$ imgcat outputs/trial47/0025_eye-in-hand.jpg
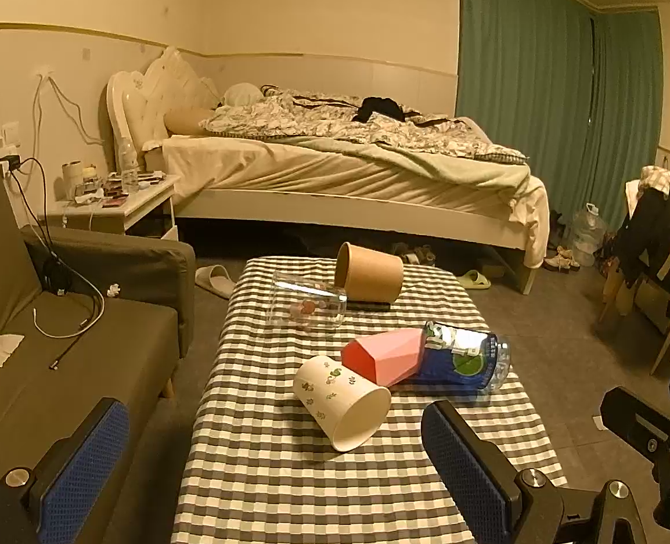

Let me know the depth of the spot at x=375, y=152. 148.4 cm
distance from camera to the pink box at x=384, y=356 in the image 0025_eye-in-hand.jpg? 36.0 cm
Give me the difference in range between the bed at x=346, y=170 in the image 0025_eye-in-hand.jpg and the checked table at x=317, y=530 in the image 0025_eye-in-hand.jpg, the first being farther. 125.7 cm
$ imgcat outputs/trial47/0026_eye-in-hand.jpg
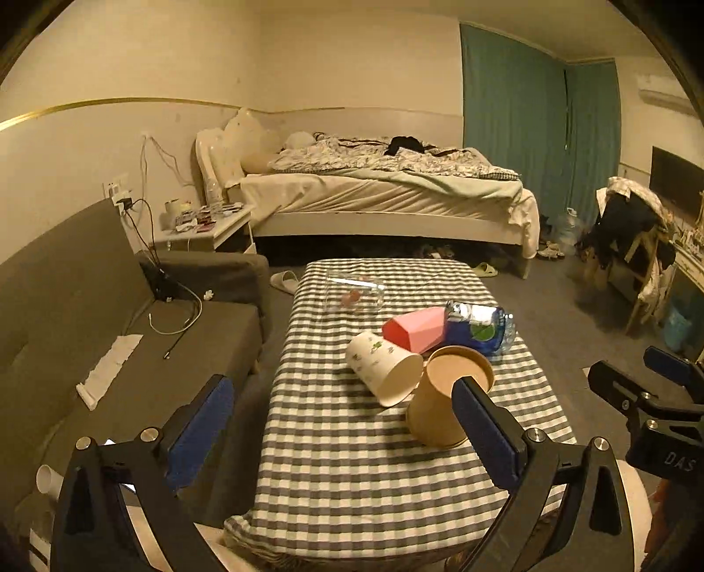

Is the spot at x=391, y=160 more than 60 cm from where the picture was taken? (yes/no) yes
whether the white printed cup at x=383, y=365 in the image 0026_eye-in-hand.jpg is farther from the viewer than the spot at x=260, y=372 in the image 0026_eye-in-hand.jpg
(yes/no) no
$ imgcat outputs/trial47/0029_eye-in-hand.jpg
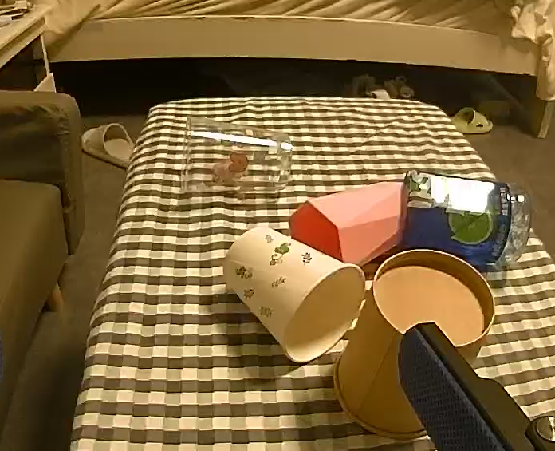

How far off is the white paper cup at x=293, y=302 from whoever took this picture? 29.0 cm
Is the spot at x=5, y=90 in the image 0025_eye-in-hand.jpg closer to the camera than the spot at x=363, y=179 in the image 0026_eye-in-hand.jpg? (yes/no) yes
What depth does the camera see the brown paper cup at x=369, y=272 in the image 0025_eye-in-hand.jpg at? 50.9 cm
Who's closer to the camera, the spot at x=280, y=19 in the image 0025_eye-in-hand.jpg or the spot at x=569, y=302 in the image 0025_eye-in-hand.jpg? the spot at x=569, y=302 in the image 0025_eye-in-hand.jpg
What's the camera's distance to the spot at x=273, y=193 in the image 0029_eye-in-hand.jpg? 47.1 cm
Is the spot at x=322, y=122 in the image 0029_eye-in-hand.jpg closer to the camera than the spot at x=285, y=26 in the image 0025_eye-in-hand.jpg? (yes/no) yes
